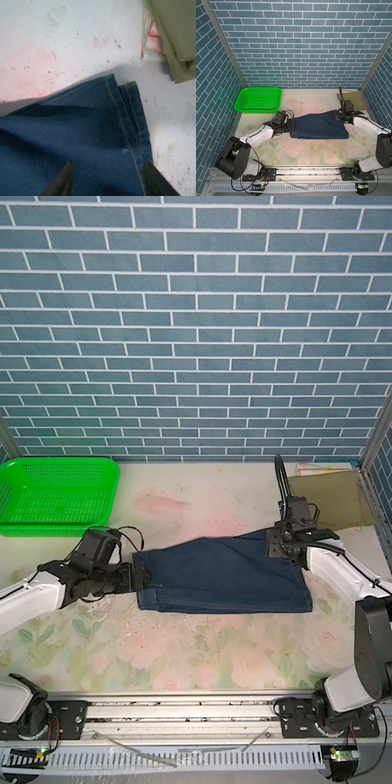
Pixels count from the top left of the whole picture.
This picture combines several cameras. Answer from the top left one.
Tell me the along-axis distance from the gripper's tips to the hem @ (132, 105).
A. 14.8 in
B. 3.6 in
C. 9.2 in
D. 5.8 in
B
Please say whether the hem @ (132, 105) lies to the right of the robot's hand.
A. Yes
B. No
A
